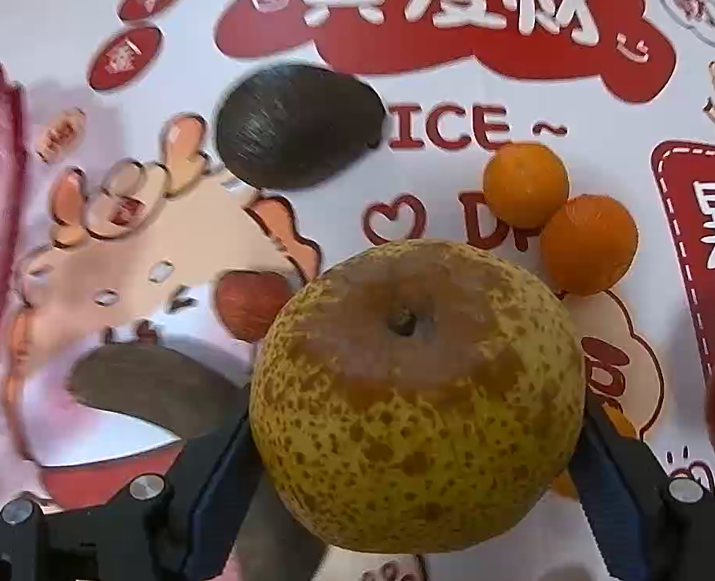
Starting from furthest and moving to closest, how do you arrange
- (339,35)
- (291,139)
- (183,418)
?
(339,35), (291,139), (183,418)

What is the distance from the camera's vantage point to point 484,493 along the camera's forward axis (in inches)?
2.84

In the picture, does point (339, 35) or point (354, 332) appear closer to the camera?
point (354, 332)

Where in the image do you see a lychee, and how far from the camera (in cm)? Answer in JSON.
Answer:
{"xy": [248, 305], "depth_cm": 18.5}

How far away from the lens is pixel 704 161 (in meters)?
0.231

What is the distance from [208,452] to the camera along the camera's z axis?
0.086 meters

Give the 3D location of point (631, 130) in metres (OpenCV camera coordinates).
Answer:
(0.158, -0.093, 0.238)

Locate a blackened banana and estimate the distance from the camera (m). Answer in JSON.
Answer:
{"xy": [154, 392], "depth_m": 0.171}

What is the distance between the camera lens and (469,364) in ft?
0.241

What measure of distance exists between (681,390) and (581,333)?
61mm

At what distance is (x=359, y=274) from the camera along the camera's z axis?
0.308 feet

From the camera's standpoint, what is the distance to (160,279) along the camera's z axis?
21.5 cm

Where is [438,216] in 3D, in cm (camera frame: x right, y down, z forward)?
(3.7, -3.4, 22.1)

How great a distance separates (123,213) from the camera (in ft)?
0.746

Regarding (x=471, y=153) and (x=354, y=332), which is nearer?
(x=354, y=332)

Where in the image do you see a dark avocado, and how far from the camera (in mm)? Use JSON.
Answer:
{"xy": [296, 136], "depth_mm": 192}

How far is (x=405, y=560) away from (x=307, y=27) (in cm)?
29.1

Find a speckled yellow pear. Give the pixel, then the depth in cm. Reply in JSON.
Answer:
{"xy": [418, 400], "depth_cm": 7.2}

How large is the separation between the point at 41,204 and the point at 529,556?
0.995 feet

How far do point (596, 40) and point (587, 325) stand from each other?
20.2 centimetres

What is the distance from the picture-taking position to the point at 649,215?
0.220 meters
